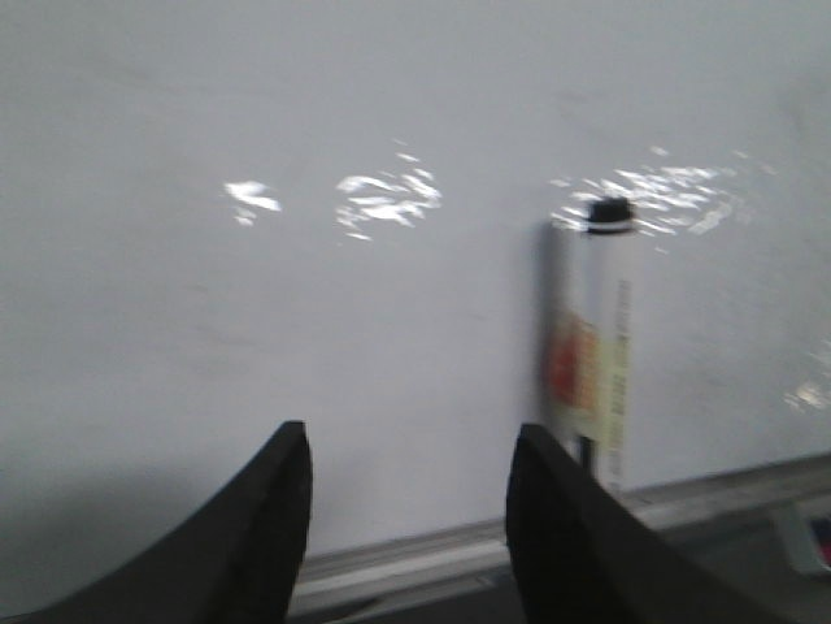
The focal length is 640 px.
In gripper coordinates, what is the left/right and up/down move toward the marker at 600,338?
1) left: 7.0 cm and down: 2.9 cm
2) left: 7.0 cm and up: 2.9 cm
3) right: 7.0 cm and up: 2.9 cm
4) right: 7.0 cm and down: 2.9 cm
4
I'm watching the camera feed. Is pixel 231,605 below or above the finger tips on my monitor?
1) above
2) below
2
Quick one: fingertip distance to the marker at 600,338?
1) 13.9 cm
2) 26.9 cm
1
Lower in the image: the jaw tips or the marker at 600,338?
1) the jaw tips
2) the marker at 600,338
1
